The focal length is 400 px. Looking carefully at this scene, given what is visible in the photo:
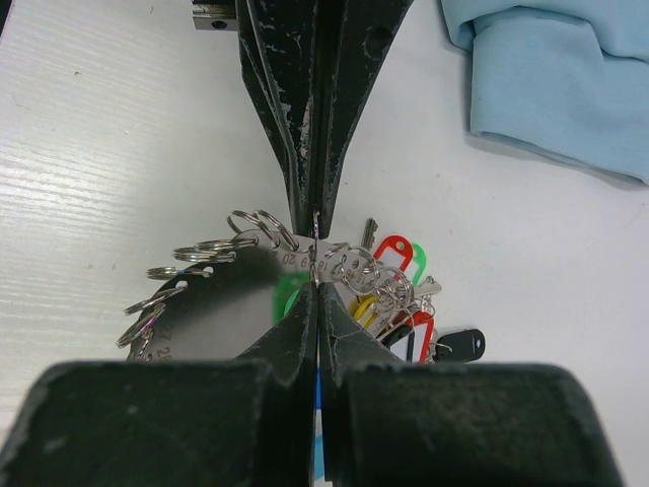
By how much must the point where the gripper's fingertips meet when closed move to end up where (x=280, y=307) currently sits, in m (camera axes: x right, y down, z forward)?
(-0.016, 0.008, 0.007)

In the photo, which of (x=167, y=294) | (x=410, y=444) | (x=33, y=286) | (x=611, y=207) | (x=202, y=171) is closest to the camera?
(x=410, y=444)

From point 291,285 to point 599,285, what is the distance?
332 mm

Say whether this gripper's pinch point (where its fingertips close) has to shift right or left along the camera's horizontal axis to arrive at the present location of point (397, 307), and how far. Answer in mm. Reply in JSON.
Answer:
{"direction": "right", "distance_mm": 38}

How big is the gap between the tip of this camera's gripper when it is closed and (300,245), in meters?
0.019

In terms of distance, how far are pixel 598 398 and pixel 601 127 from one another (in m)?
0.236

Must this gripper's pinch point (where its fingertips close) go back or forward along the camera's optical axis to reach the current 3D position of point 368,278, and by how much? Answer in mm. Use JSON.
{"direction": "forward", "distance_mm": 35}

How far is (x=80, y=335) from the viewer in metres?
0.179

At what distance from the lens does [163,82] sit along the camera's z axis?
0.216 m

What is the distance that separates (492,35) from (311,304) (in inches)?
11.32

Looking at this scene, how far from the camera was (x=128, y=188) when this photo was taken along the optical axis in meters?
0.199

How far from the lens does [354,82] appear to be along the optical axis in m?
0.120

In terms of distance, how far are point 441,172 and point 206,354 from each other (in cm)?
22.2

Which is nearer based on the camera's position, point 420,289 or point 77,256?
point 77,256

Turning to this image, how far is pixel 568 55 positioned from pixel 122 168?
13.44 inches

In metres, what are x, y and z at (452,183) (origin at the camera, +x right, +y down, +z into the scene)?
(0.097, -0.046, 0.298)

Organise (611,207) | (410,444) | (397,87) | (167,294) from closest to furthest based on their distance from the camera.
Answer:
(410,444) → (167,294) → (397,87) → (611,207)

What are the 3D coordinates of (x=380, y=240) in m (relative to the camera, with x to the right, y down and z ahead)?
(0.037, -0.003, 0.260)

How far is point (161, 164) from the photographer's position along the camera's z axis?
20.8cm

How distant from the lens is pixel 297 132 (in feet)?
0.419

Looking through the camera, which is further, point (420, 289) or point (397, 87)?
point (397, 87)

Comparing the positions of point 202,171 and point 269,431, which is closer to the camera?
point 269,431

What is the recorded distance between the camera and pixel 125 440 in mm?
31

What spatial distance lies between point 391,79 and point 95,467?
0.300 meters

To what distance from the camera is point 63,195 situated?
0.186 metres

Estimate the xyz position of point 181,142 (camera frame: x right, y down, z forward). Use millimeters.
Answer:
(-78, -55, 214)

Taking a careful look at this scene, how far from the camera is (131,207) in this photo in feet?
0.649
